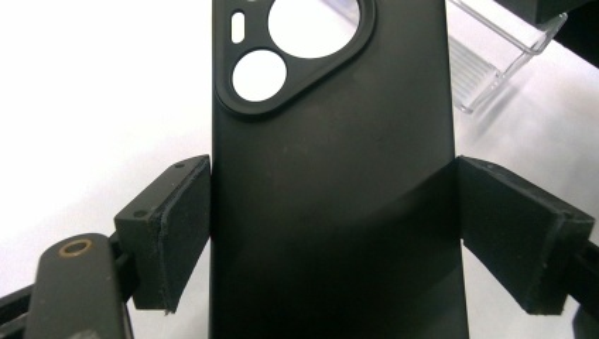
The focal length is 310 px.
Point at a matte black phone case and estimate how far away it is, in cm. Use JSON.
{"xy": [338, 256], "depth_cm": 9.1}
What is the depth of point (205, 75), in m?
0.243
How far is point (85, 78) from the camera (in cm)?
21.8
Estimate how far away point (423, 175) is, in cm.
9.2
